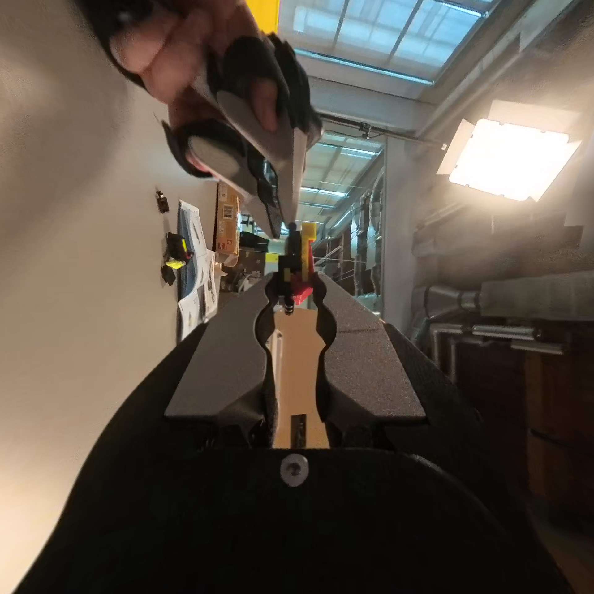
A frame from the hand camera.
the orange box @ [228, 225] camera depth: 57.2 cm.
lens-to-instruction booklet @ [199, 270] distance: 34.9 cm.
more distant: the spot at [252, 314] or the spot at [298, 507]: The spot at [252, 314].
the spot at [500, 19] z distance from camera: 235.2 cm.
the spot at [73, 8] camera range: 12.7 cm.
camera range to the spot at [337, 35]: 267.8 cm.
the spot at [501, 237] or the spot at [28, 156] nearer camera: The spot at [28, 156].
